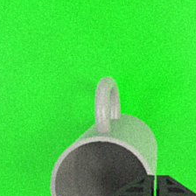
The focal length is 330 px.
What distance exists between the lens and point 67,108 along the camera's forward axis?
31.2 cm

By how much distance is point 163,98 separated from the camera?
0.961ft

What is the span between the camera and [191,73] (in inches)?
11.23

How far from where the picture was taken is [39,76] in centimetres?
31.3

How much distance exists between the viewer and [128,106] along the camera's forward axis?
0.984 ft

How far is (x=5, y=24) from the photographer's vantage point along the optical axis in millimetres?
314

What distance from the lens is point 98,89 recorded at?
22.9cm
